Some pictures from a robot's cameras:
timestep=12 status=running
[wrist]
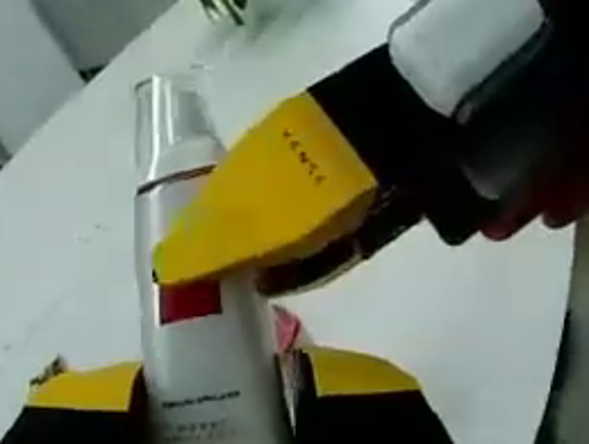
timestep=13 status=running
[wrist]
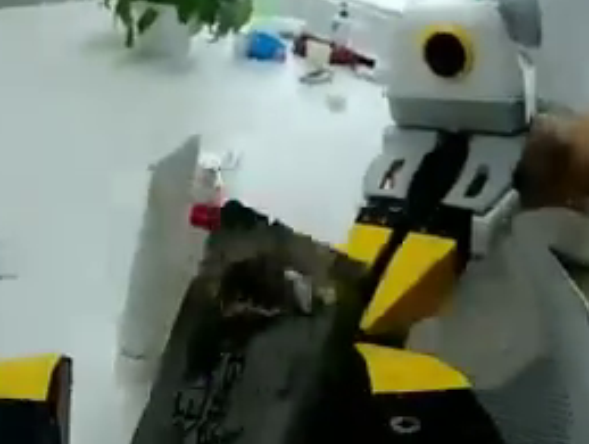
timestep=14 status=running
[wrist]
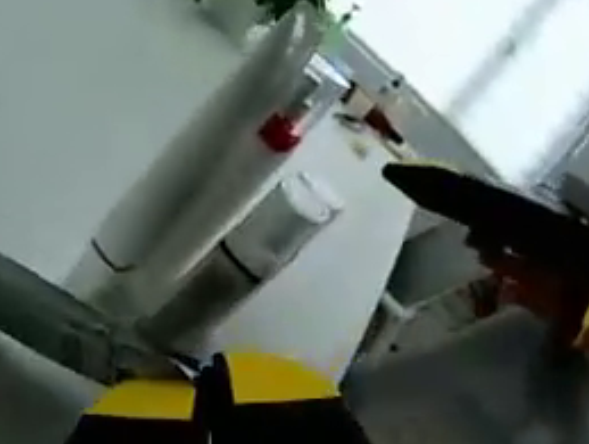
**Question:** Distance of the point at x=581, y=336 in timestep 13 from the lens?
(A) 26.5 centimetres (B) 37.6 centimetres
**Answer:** A

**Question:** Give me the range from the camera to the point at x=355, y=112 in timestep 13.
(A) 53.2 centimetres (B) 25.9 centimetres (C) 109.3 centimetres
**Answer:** C

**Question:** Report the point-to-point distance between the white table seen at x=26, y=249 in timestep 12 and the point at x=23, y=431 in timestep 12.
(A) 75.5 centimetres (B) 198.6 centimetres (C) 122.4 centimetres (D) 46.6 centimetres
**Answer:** A

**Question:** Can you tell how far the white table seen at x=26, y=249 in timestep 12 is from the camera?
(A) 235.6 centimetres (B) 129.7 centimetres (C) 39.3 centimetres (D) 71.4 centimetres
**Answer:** D

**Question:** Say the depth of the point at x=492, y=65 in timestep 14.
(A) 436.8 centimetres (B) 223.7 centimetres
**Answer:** B

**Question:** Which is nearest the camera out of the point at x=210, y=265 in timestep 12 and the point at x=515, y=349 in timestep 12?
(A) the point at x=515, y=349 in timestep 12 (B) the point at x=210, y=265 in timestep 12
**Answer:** B

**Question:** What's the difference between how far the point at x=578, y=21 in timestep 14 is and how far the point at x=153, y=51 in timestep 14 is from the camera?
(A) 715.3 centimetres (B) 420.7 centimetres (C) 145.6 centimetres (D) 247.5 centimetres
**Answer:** C

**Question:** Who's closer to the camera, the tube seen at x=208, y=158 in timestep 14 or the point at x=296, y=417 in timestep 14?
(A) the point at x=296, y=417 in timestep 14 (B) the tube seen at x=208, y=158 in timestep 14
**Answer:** A

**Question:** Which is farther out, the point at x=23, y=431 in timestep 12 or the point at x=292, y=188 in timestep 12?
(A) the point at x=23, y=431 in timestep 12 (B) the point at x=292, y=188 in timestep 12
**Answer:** B

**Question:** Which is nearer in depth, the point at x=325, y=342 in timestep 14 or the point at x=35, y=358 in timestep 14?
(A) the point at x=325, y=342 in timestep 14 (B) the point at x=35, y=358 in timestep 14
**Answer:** B

